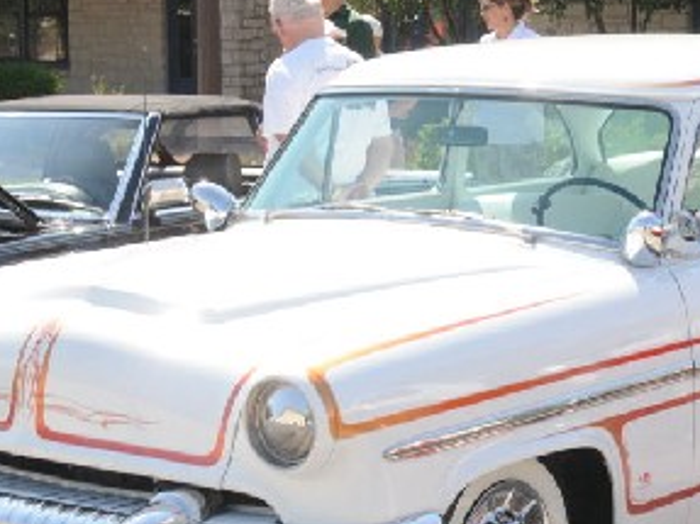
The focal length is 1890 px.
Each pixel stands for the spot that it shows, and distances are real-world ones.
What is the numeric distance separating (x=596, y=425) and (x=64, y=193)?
384cm

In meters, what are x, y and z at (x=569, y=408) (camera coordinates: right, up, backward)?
(0.56, -0.37, -4.80)

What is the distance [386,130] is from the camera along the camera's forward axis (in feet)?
19.7

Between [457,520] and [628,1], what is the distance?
15.7 meters

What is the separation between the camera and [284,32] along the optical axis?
8.53 meters

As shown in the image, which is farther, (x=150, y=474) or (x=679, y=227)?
(x=679, y=227)

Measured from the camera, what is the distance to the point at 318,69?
8414 mm

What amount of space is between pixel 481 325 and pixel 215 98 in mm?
4611

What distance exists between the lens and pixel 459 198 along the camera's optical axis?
18.7ft

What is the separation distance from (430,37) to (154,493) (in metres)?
14.1

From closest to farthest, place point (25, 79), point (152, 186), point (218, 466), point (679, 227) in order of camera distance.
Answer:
point (218, 466) < point (679, 227) < point (152, 186) < point (25, 79)

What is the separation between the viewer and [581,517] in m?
5.09

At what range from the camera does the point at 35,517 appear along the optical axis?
15.0 feet

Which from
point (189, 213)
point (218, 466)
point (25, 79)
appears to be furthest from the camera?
point (25, 79)

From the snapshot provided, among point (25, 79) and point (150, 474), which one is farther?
point (25, 79)

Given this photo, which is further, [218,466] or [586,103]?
[586,103]

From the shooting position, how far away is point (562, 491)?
508 centimetres

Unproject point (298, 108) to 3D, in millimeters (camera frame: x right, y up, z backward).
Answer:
(-224, 675, -8373)

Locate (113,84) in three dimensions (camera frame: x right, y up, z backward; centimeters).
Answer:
(-321, 242, -2607)

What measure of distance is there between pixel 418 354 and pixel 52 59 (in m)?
22.8

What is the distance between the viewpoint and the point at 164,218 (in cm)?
819

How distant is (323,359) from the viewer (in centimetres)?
438

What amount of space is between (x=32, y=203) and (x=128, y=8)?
18.2m
